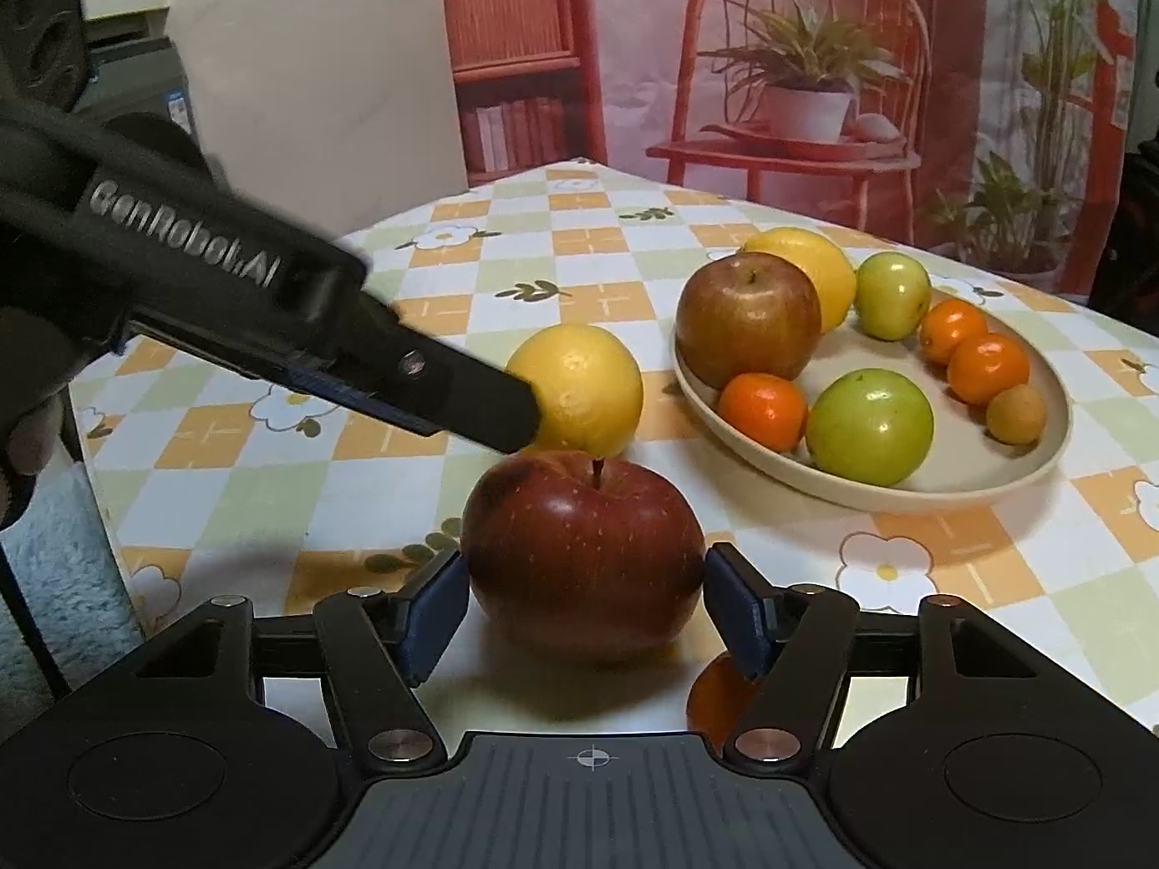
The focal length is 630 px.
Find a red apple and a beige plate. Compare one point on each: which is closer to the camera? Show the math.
Red apple: at (583, 554), depth ≈ 12.8 cm
Beige plate: at (964, 471), depth ≈ 22.8 cm
Compare the depths: 12.8 < 22.8
Answer: red apple
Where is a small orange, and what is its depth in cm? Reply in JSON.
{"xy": [765, 407], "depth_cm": 23.4}
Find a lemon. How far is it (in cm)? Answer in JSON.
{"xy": [825, 263], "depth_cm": 29.1}
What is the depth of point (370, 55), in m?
1.03
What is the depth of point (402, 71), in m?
1.06
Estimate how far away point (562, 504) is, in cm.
13.0
